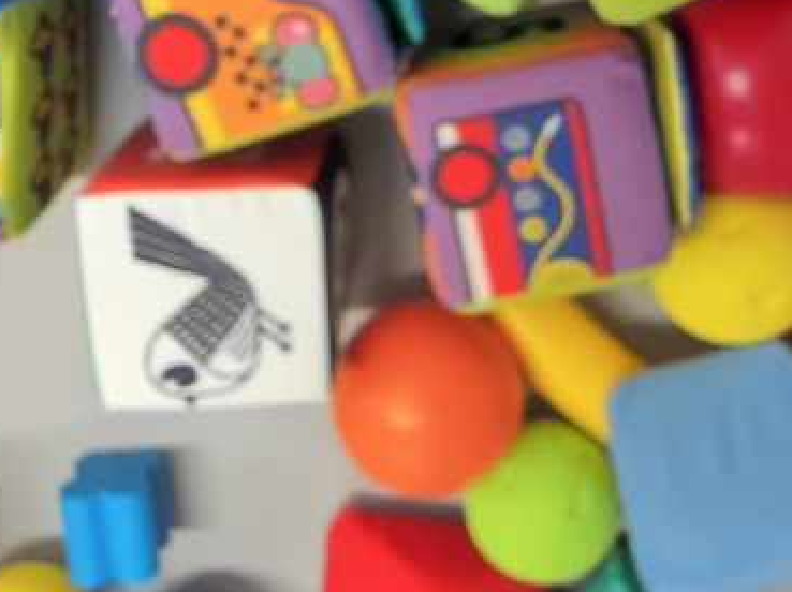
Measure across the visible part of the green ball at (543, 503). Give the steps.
True size ≈ 5.2 cm
Edges: (498, 461), (604, 559)
Apparent size = √((604 − 498)² + (559 − 461)²) = 144 px
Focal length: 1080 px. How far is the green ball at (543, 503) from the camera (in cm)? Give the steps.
Distance from the camera = focal length × true size / apparent size = 1080 × 5.2 / 144 = 39.0 cm
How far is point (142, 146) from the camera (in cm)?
37.2
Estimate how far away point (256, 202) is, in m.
0.343
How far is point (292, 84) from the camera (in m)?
0.331
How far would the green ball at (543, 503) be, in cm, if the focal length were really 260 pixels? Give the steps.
Distance from the camera = focal length × true size / apparent size = 260 × 5.2 / 144 = 9.4 cm
